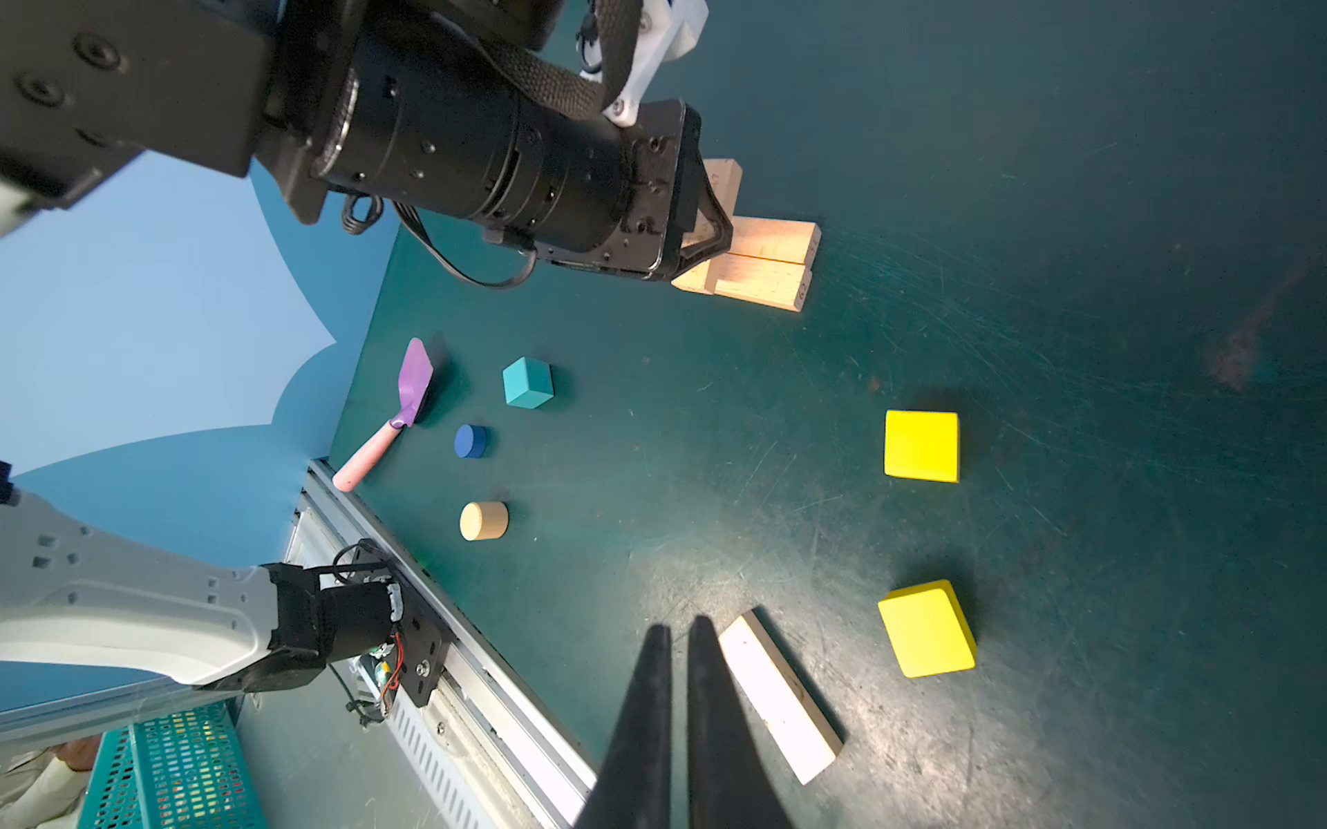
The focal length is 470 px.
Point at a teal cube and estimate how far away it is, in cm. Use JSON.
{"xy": [527, 378], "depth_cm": 39.5}
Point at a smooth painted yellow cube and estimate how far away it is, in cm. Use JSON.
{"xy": [933, 640], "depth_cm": 20.4}
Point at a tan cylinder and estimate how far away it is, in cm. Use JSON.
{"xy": [486, 513], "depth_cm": 40.1}
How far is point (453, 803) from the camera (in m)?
0.39
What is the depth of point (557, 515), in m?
0.39
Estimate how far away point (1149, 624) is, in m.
0.19
